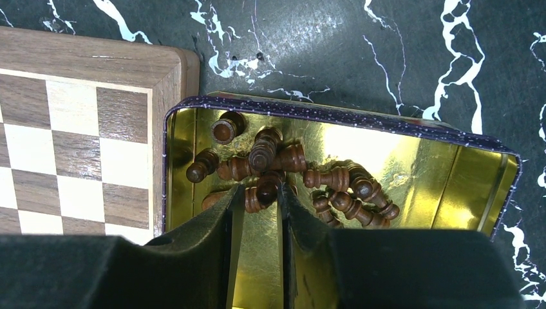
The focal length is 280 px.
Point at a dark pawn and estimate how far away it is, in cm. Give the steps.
Location: (203, 167)
Opposite edges: (195, 159), (209, 174)
Apparent span = √((209 − 195)² + (174 − 159)²) = 21 px
True span ≈ 1.3 cm
Depth = focal length × true span ÷ apparent span = 280 × 1.3 ÷ 21 = 17.3 cm
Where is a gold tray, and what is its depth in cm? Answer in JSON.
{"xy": [446, 180], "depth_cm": 18.3}
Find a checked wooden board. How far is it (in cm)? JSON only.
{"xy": [91, 90], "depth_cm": 16.1}
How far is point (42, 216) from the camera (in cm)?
18.8
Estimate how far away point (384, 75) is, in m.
0.170
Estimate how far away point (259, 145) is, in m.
0.154
